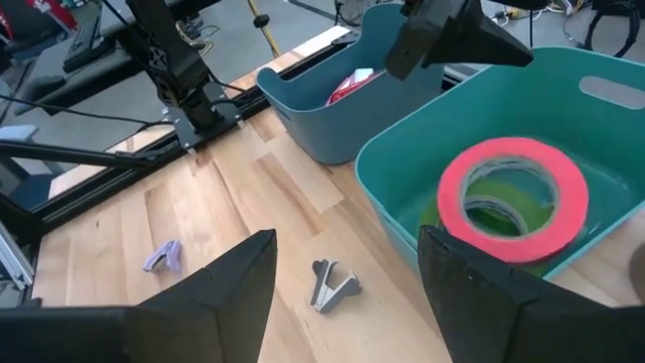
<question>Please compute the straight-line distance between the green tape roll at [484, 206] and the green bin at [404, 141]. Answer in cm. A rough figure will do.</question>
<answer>11 centimetres</answer>
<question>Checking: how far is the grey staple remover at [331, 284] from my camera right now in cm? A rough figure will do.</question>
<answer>37 centimetres</answer>
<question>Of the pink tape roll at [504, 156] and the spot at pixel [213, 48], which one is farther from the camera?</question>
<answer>the spot at pixel [213, 48]</answer>
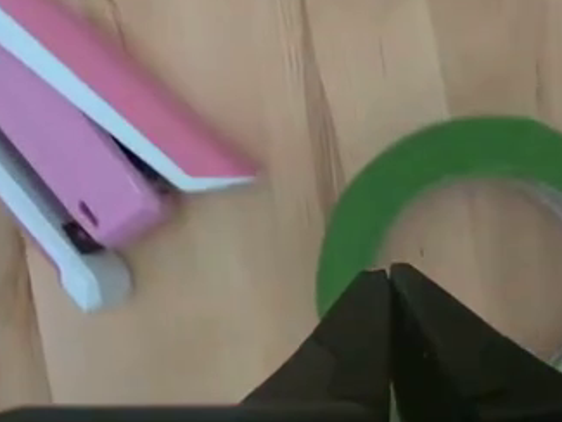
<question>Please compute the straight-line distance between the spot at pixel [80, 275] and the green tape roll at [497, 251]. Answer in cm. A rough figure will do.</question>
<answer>16 centimetres</answer>
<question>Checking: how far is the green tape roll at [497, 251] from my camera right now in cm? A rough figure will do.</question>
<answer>21 centimetres</answer>
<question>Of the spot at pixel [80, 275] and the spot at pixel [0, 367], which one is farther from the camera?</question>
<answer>the spot at pixel [0, 367]</answer>
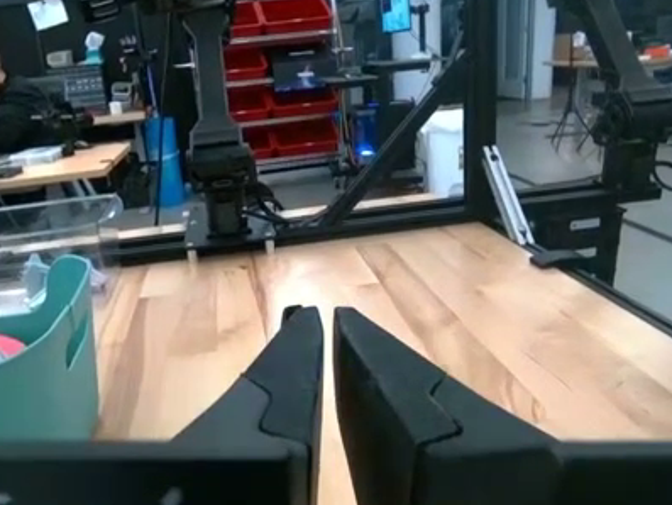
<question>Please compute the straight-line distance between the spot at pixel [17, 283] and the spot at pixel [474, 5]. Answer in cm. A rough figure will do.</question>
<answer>69 centimetres</answer>
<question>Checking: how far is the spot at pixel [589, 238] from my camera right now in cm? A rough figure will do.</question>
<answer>85 centimetres</answer>
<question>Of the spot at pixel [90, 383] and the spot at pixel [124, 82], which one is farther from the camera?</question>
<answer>the spot at pixel [124, 82]</answer>
